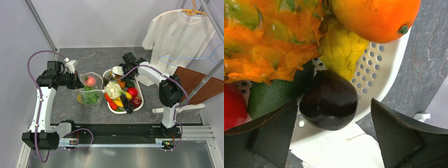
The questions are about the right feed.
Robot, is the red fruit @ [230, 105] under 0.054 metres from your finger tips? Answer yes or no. no
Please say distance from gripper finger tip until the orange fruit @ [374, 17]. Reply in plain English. The distance separating the orange fruit @ [374, 17] from the fingertips is 3.7 inches.
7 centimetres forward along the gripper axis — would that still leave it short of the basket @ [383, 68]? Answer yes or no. no
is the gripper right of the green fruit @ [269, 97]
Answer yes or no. yes
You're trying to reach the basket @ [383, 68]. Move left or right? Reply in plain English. To line up with the basket @ [383, 68], the gripper must shift right.
